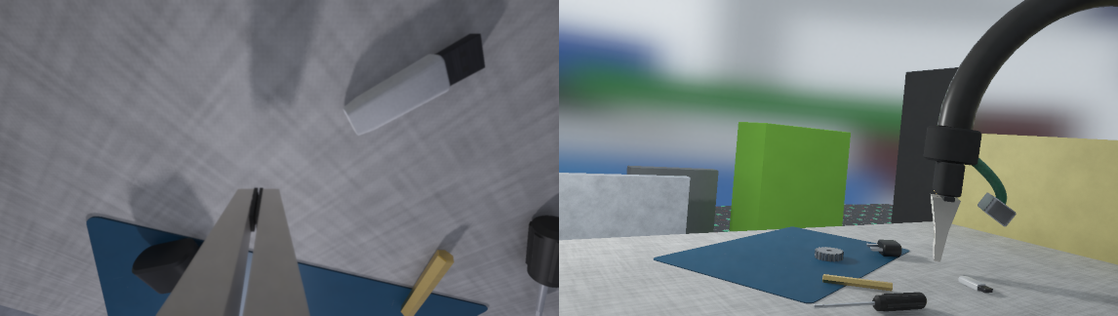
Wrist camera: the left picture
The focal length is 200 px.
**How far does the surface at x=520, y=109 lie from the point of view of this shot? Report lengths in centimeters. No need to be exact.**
8

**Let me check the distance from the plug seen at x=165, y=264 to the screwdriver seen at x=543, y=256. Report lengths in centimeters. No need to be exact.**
21

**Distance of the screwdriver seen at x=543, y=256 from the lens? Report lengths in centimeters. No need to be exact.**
11

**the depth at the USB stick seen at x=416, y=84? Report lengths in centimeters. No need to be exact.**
7

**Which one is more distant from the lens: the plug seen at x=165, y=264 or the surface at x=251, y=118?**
plug seen at x=165, y=264

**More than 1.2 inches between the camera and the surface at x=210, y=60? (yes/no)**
Yes.

